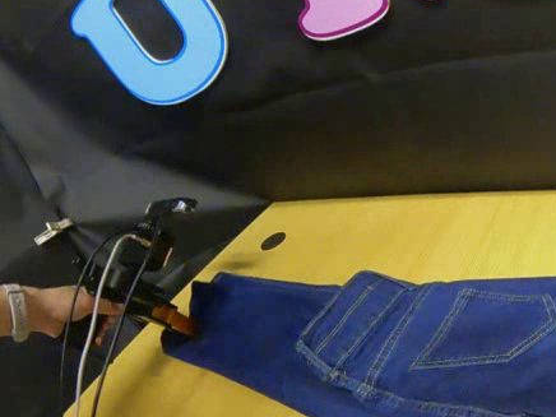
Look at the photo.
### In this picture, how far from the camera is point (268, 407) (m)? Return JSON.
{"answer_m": 0.399}

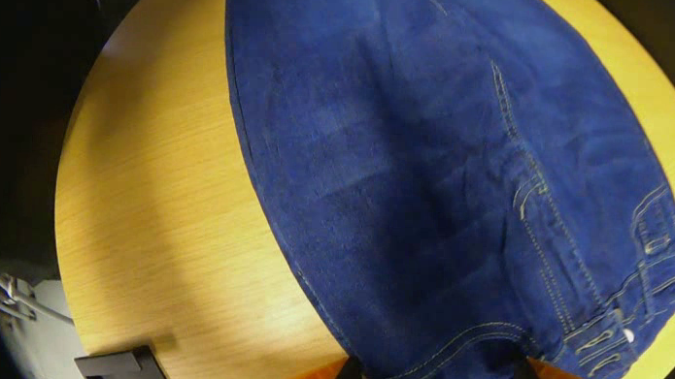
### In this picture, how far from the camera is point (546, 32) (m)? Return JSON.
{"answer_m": 0.207}

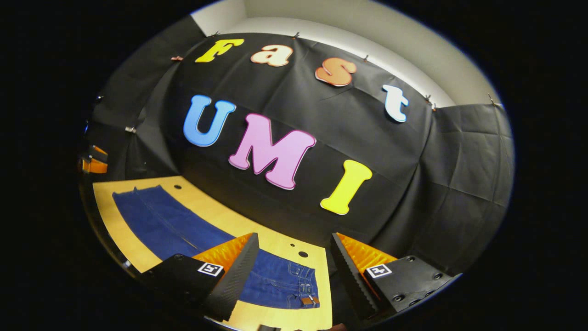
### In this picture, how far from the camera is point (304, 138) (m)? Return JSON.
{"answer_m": 0.676}

